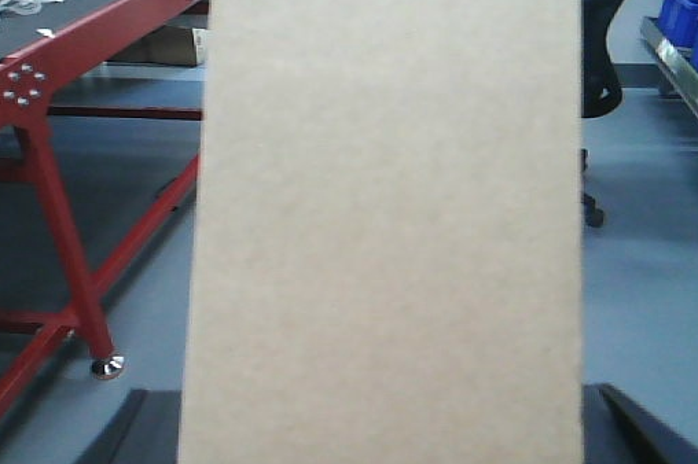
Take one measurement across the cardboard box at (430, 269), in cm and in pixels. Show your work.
Physical span: about 4.5 cm
Edges: (193, 269), (580, 269)
Span in the image = 580 - 193 = 387 px
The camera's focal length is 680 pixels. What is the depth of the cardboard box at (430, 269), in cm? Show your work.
Depth = focal length * physical span / span in the image = 680 * 4.5 / 387 = 7.9 cm
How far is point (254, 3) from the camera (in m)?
0.081
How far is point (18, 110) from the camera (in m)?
1.221
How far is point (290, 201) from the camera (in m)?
0.078
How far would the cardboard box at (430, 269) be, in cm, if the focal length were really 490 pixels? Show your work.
Depth = focal length * physical span / span in the image = 490 * 4.5 / 387 = 5.7 cm
